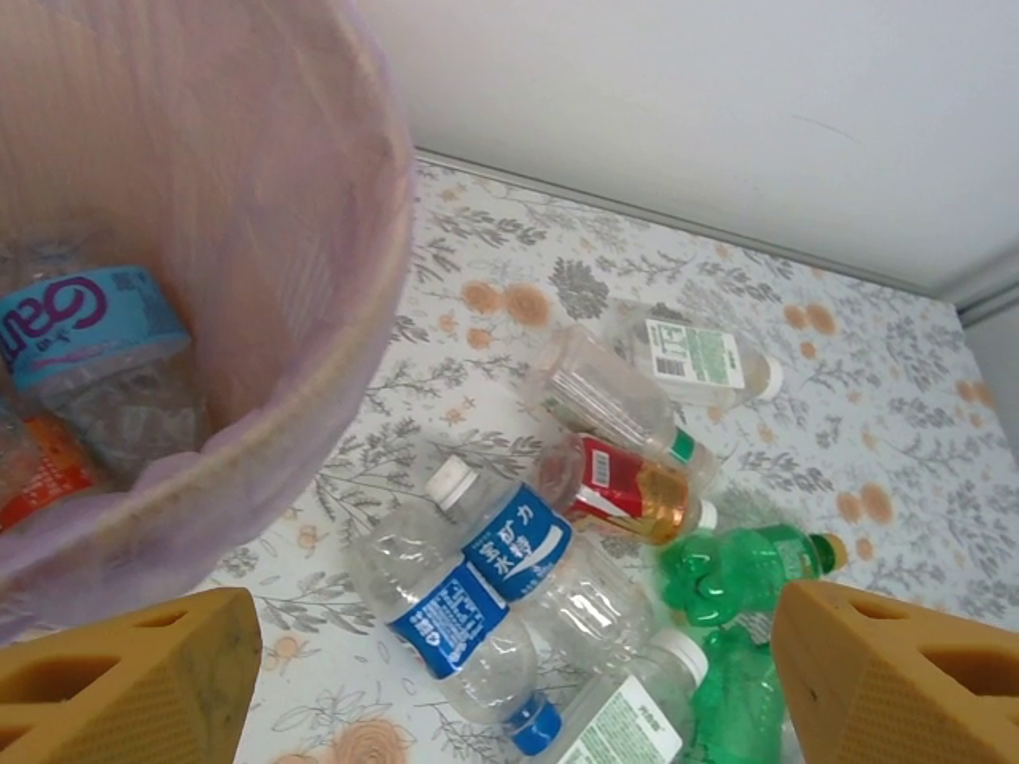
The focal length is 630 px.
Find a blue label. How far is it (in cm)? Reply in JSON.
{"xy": [521, 545], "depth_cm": 36.7}
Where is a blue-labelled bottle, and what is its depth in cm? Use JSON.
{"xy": [578, 600], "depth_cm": 37.4}
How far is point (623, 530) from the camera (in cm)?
42.6
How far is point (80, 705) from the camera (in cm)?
6.1
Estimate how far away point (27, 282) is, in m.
0.270
